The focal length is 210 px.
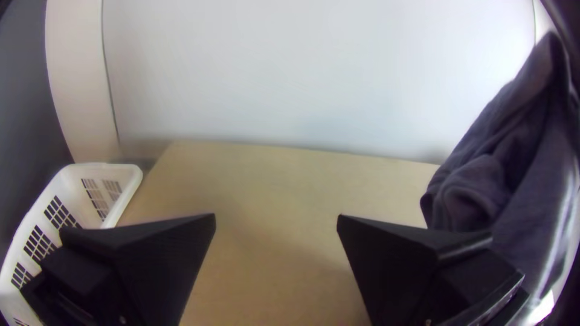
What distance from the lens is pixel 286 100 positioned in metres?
0.562

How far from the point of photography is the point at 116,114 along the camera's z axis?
0.610m

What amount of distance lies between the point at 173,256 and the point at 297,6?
1.832 feet

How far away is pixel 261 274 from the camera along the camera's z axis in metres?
0.259

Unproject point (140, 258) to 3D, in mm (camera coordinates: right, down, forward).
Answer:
(-40, 27, 48)

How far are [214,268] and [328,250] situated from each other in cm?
17.2

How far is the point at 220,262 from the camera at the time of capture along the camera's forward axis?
0.268 m

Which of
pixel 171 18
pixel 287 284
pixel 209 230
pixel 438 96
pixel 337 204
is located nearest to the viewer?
pixel 209 230

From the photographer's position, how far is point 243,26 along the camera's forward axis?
443 millimetres

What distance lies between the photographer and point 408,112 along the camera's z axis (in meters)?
0.550

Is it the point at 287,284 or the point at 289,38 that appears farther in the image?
the point at 289,38

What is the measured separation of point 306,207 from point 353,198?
10.4 cm

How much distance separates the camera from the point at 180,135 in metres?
0.649

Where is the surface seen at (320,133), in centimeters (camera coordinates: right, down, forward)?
(13.7, -10.2, 61.8)

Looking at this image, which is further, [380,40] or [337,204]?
[380,40]

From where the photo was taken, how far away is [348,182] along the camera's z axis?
0.432 metres

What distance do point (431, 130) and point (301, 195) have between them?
56.2cm

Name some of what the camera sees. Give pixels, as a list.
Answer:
- t-shirt (526,174)
